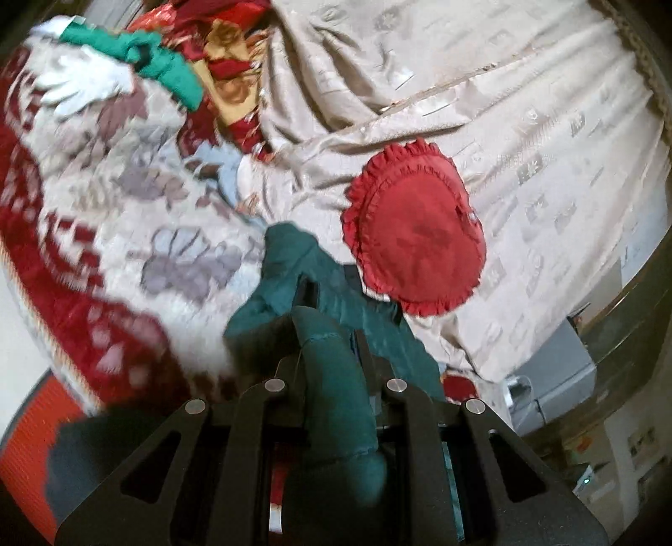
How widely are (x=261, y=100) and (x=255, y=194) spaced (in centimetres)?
32.5

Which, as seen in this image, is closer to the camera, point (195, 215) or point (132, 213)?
point (132, 213)

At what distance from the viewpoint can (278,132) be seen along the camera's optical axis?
562 mm

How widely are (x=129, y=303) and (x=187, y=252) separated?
11.3 cm

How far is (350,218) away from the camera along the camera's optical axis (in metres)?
0.61

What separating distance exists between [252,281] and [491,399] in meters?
0.88

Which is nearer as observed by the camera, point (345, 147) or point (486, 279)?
point (345, 147)

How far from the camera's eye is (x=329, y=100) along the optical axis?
53.2cm

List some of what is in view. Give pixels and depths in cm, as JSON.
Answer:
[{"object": "dark green quilted coat", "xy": [336, 378], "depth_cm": 8.1}]

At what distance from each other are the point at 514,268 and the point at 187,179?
1002mm

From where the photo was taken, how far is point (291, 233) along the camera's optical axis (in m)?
0.42

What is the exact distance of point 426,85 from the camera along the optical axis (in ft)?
1.88

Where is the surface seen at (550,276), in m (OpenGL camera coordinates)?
(0.938, -0.003, -0.822)

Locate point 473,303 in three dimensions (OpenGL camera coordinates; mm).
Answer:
(456, -87, -747)

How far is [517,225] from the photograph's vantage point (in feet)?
2.42

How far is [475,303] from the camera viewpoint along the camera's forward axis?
0.75 m

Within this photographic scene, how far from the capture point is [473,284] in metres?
0.68

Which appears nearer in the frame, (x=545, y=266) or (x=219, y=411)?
(x=219, y=411)
